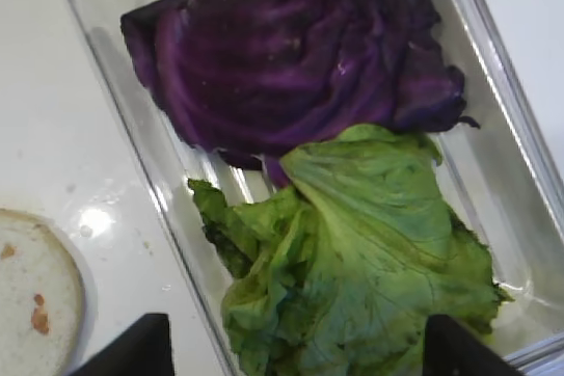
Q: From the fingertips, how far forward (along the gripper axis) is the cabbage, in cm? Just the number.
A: 9.0
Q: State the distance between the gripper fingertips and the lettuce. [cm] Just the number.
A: 7.6
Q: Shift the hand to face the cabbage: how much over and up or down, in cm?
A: left 0.0 and up 5.6
